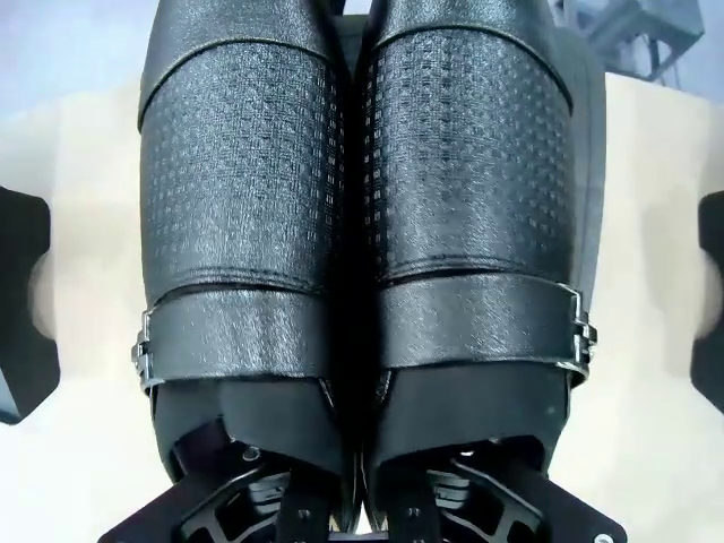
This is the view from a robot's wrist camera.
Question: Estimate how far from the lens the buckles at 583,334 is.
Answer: Depth: 10.2 cm.

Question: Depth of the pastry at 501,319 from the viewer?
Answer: I can't spot any pastry.

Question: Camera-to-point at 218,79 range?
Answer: 9.3 cm.

